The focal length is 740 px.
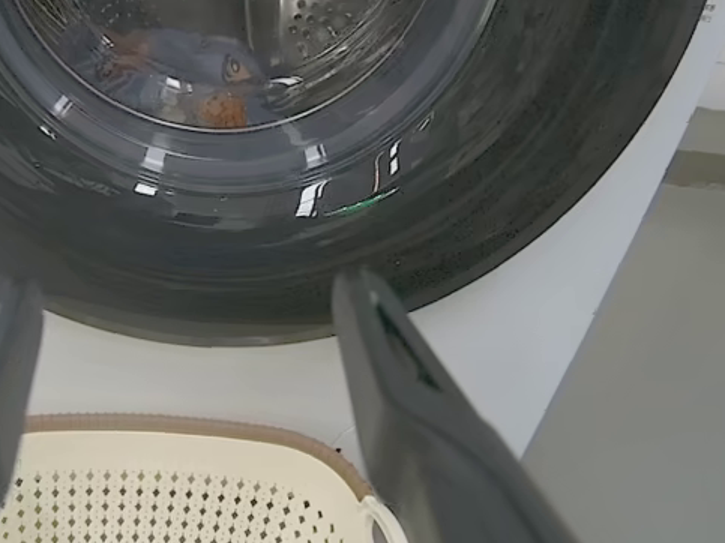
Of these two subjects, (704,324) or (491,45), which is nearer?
(491,45)

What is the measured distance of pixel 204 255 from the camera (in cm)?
43.5

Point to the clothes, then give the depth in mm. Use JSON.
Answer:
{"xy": [182, 80], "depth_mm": 432}

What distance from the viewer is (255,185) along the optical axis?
45.0 centimetres

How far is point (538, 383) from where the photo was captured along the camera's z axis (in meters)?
0.595

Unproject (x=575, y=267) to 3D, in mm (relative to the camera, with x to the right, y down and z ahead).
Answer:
(139, -4, 531)

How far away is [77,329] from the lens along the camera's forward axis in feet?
1.601

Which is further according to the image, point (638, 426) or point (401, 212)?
point (638, 426)

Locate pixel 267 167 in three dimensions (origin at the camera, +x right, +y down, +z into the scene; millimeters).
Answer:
(-59, -64, 456)

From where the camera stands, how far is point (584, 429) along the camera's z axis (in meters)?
0.824

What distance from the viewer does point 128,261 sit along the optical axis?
427 millimetres

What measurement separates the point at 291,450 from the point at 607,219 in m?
0.260

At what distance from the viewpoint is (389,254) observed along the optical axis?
0.446 meters

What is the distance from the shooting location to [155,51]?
420mm

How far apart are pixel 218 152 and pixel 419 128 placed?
0.124 meters

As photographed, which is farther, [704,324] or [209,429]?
[704,324]

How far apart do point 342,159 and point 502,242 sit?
104 millimetres

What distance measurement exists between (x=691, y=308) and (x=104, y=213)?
0.882 meters
